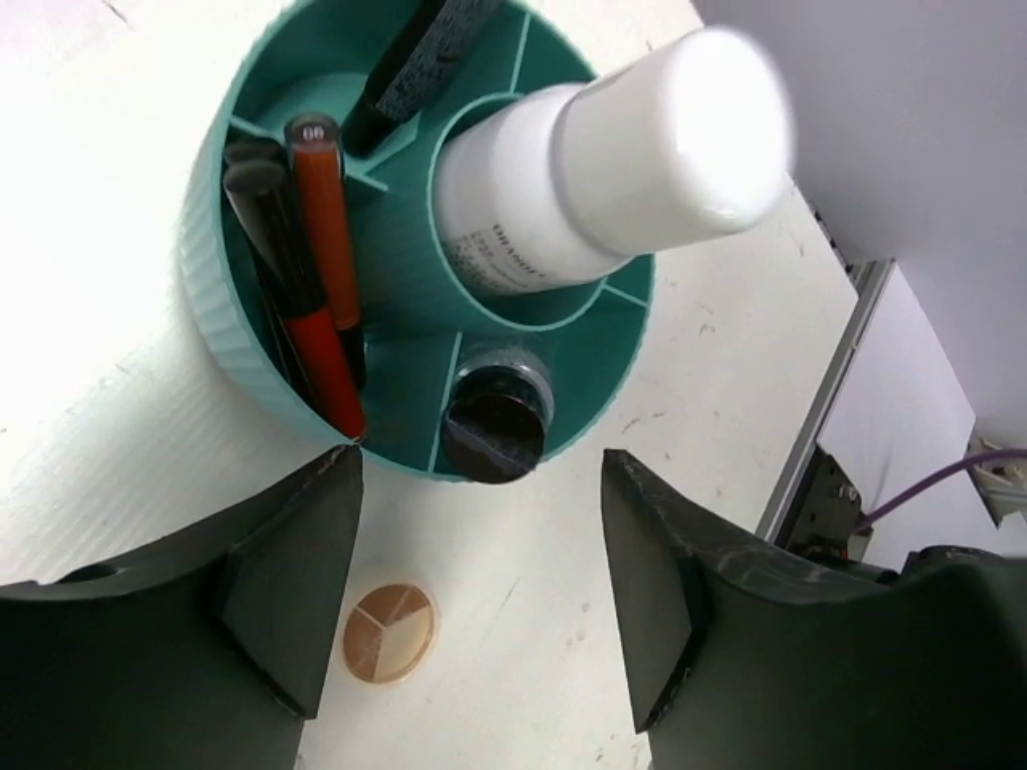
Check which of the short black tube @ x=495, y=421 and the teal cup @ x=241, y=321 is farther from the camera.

the short black tube

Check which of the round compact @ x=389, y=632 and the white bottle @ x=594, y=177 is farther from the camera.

the round compact

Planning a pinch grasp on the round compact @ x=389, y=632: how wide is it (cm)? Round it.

roughly 4 cm

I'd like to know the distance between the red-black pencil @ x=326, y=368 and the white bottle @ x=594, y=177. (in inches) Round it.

roughly 4 in

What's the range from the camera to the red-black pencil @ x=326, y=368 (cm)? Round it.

roughly 18 cm

